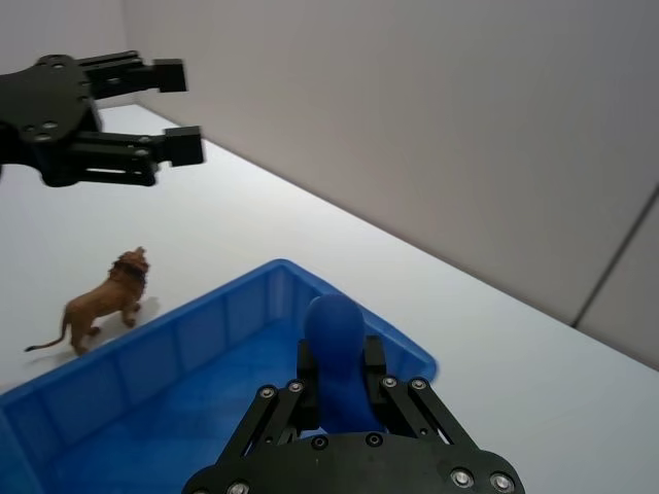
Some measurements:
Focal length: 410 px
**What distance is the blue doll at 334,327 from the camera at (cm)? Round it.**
15 centimeters

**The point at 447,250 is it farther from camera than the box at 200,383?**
Yes

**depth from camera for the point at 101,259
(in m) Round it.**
0.48 meters

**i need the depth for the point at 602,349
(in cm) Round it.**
43 centimeters

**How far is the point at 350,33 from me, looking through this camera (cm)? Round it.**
52 centimeters

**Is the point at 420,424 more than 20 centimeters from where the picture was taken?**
No

